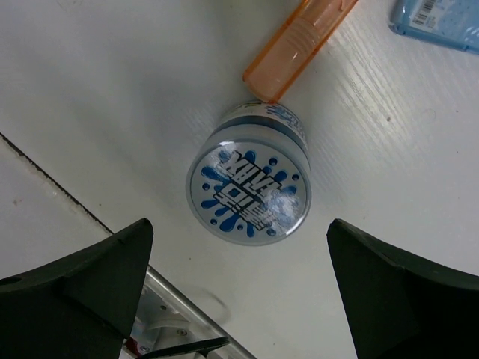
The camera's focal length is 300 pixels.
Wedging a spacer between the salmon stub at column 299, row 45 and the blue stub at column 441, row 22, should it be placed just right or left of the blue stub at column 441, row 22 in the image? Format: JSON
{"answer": "left"}
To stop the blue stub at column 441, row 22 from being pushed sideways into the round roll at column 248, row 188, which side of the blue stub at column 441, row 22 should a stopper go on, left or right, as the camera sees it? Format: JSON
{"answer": "left"}
